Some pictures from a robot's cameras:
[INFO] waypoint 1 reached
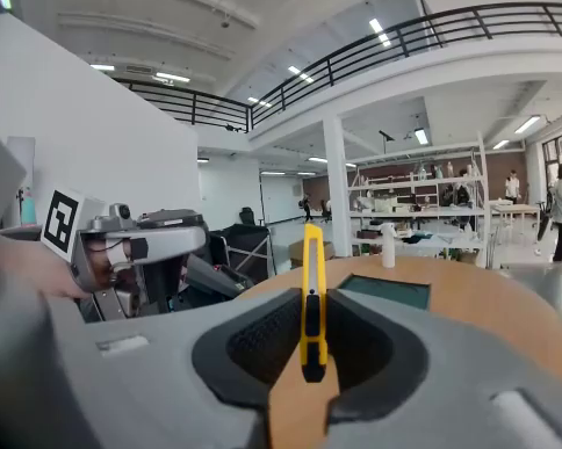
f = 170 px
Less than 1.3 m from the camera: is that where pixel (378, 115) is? no
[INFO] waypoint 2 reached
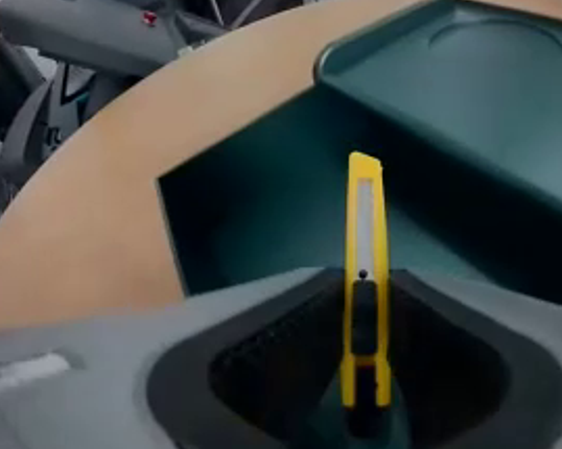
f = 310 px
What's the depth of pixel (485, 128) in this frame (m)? roughly 0.11 m
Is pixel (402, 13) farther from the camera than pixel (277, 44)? no
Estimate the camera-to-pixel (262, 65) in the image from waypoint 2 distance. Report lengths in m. roughly 0.35 m
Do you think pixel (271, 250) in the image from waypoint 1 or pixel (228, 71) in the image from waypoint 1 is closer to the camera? pixel (271, 250) in the image from waypoint 1
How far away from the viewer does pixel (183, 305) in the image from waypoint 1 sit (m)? roughly 0.75 m
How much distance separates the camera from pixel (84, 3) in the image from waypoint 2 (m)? roughly 0.52 m
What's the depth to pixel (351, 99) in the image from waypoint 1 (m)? roughly 2.00 m
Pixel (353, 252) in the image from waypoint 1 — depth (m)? roughly 2.99 m
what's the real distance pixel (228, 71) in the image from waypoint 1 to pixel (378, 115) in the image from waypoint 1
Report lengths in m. roughly 4.99 m
